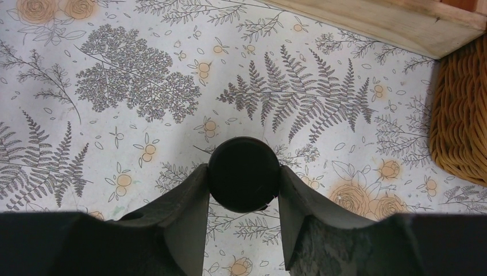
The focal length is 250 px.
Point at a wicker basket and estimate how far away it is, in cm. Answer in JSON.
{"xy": [459, 114], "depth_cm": 22.2}
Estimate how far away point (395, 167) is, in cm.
24.6
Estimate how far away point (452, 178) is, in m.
0.25
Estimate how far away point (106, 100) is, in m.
0.24
